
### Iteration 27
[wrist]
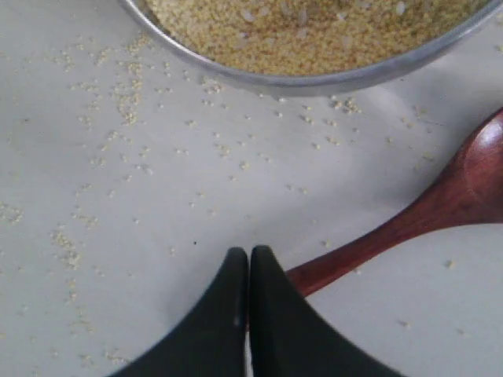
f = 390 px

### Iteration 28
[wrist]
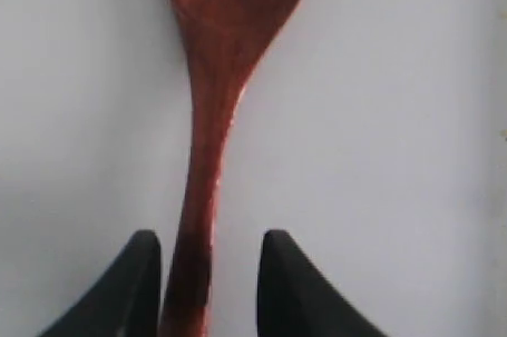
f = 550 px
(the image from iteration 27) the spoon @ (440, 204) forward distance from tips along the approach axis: 3 centimeters
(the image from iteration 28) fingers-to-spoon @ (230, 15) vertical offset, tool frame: 5 centimeters up
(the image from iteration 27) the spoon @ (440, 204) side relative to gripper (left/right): Right
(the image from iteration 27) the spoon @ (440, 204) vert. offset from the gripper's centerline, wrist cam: 1 centimeter up
